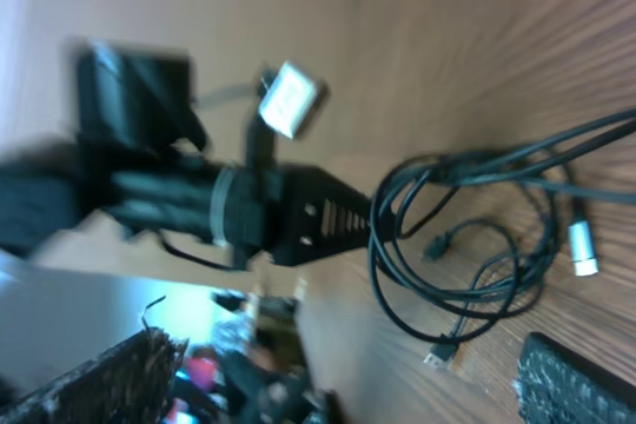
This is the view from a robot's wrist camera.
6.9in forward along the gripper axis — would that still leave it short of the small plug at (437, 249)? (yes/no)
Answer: Yes
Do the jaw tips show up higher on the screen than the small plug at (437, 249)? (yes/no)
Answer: No
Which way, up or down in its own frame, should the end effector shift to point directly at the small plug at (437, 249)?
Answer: Down
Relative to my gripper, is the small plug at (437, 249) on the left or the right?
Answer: Right
